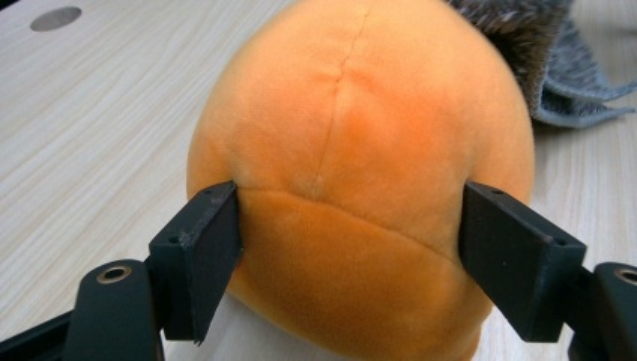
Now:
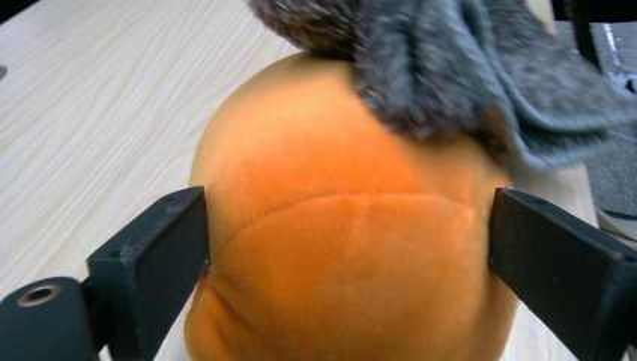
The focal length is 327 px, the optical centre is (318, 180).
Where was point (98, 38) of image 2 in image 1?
out of view
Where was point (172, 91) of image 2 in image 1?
[242, 38]
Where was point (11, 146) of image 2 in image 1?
[89, 77]
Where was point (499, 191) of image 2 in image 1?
on the gripper
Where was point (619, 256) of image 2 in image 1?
on the gripper
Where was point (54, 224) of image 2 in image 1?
[133, 147]
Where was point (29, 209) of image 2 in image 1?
[109, 132]
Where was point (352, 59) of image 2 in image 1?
out of view
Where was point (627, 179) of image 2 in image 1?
out of view
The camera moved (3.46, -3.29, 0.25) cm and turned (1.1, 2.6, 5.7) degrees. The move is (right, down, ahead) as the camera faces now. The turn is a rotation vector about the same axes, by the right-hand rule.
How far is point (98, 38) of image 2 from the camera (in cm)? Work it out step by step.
Match in image 1: out of view, so can't triangulate
Depth ≈ 34.6 cm
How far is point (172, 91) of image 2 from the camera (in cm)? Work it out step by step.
Match in image 1: (242, 38)
Lens distortion: small
Without the rotation = (242, 38) rotated by (-1.1, -2.6, -5.7) degrees = (213, 53)
Parallax in x = 213 - 172 = 41 px
Pixels from centre = 213 - 318 = -105 px
Depth = (focal length · move right - pixels from centre · move ahead) / parallax = (327 · 3.46 - (-105) · 0.25) / 41 = (1131.42 - (-26.25)) / 41 = 1157.67 / 41 = 28.2 cm
